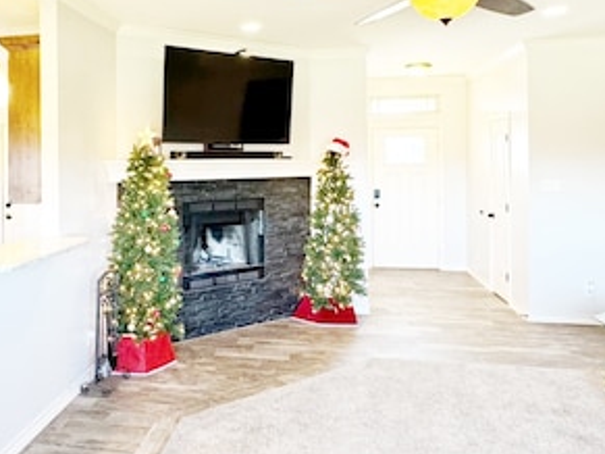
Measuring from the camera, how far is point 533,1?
5035 millimetres

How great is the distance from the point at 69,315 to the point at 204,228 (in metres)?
2.05

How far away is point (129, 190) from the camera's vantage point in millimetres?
4669

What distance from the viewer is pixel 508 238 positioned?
747cm

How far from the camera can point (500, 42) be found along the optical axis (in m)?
6.71

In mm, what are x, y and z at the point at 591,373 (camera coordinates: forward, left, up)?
(5010, -2006, -1038)

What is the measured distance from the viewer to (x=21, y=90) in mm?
4505

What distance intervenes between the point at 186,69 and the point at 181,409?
2.93 m

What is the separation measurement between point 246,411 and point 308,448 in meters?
0.63

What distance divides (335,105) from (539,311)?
2778 millimetres

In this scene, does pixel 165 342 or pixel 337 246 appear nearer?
pixel 165 342

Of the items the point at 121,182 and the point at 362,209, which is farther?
the point at 362,209

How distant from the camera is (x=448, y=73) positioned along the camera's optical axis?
8.91m

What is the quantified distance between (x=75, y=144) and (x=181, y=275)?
64.9 inches

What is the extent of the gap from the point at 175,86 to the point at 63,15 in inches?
54.4

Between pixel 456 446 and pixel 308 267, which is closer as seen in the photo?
pixel 456 446

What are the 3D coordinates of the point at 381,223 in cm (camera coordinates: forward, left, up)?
(991, -110, 4)

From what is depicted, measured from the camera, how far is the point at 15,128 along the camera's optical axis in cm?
449

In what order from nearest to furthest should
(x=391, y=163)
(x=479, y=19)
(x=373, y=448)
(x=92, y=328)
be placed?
(x=373, y=448)
(x=92, y=328)
(x=479, y=19)
(x=391, y=163)

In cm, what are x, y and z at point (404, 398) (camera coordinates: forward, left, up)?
(437, -63, -110)

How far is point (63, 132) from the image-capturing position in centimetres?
429

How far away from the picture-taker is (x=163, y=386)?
4.43 metres

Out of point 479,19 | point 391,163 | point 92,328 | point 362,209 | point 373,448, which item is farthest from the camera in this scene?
point 391,163
